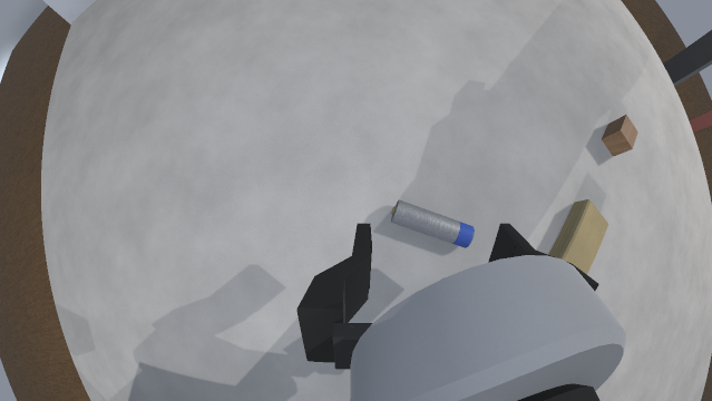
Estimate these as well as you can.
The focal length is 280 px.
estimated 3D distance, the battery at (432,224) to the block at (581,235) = 112 millimeters
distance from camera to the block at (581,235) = 145 millimeters
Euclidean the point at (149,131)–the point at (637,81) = 527 millimeters
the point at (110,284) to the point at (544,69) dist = 422 millimeters
